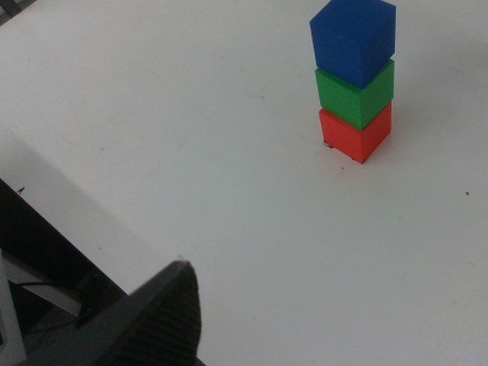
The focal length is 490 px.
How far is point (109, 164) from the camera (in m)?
0.510
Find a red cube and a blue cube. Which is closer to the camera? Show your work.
Red cube: at (354, 141), depth ≈ 46.4 cm
Blue cube: at (354, 22), depth ≈ 37.6 cm
Comparison: 37.6 < 46.4
Answer: blue cube
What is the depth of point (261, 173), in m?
0.489
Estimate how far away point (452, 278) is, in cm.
41.6
